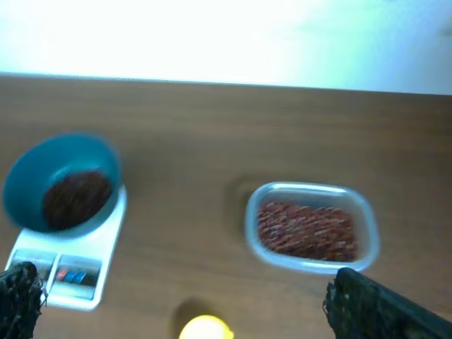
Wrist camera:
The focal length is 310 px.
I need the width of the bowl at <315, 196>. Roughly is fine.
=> 17 cm
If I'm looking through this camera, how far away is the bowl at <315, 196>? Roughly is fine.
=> The depth is 44 cm.
